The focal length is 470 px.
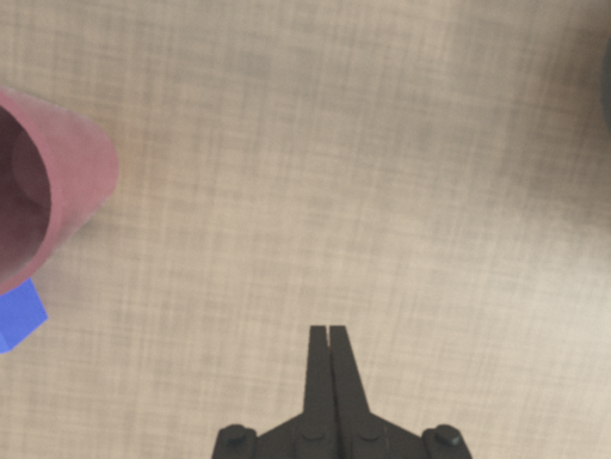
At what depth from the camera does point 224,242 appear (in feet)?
0.707

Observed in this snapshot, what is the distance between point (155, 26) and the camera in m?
0.193

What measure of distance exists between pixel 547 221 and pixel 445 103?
0.249ft

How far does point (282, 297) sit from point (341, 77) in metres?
0.104

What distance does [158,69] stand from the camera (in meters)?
0.197

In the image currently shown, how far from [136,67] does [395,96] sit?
0.111 metres

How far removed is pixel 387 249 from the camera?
22.1 centimetres

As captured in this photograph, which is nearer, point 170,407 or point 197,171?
point 197,171

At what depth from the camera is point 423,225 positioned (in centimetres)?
21.9

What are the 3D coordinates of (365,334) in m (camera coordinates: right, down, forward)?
(0.030, 0.051, 0.230)

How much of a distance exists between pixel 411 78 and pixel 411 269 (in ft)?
0.287

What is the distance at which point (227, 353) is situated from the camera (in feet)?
0.748

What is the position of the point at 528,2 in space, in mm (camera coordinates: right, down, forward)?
(95, -97, 200)

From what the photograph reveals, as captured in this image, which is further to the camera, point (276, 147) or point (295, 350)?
point (295, 350)

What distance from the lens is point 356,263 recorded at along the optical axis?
222 millimetres

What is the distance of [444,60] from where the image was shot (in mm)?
203
